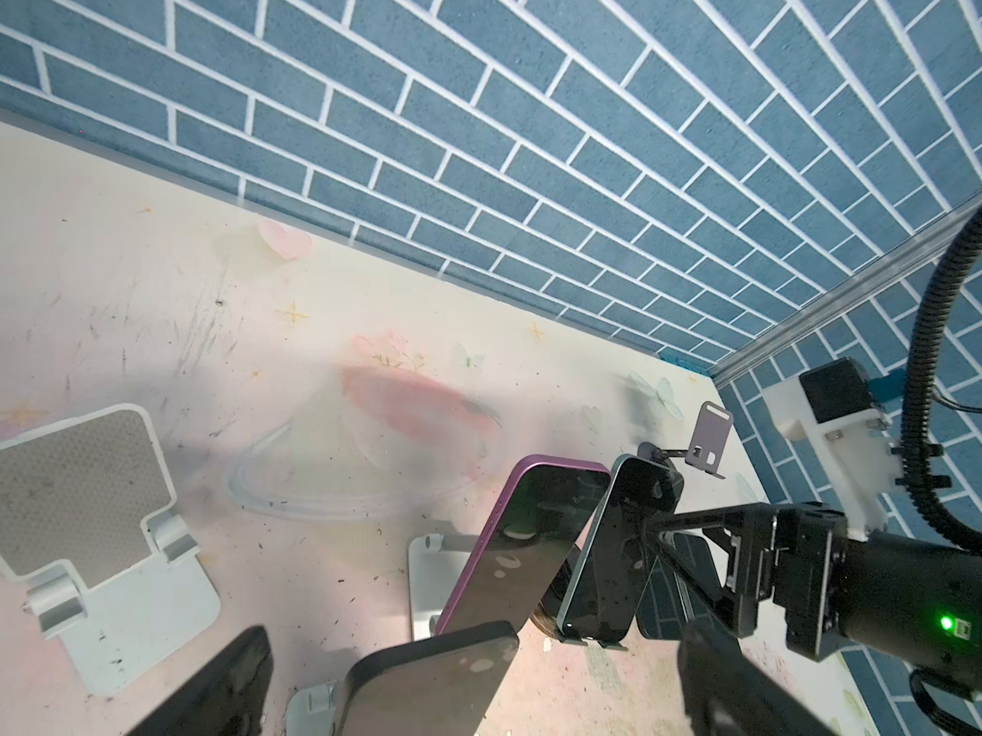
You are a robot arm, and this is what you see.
What direction, left or right, puts the gripper in line with the purple phone at 555,489?
a. right
b. left
Answer:
a
Tell me how much farther the gripper must advance to line up with the purple phone at 555,489.
a. 12.4 cm
b. 22.4 cm
Answer:
a
Along the approach vector, what's the offset from the TCP to the white stand at 436,553?
a. 4.1 cm
b. 1.9 cm
c. 18.8 cm
d. 8.7 cm
Answer:
c
Which direction, left or right, aligns the end effector with the white stand at 436,553?
a. right
b. left
Answer:
b
